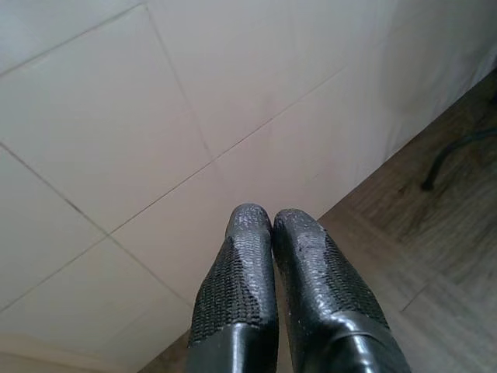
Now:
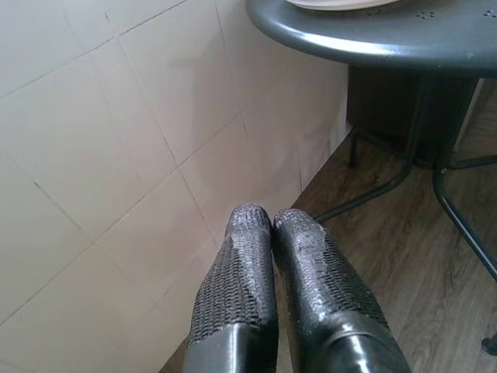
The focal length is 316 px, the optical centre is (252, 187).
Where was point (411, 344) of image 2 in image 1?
out of view
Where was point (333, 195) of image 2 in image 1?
[467, 128]
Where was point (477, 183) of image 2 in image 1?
out of view
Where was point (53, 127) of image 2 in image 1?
out of view
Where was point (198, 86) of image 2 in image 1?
out of view
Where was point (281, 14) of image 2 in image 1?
out of view
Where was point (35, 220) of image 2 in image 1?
[274, 68]
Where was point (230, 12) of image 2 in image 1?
out of view
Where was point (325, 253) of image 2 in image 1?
on the gripper
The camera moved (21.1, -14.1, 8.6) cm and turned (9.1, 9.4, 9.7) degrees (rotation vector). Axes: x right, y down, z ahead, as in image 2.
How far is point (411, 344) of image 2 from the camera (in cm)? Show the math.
Match in image 1: out of view, so can't triangulate
Depth by eye: about 68.3 cm
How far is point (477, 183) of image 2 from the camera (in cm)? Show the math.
Match in image 1: out of view, so can't triangulate
Depth by eye: about 92.6 cm
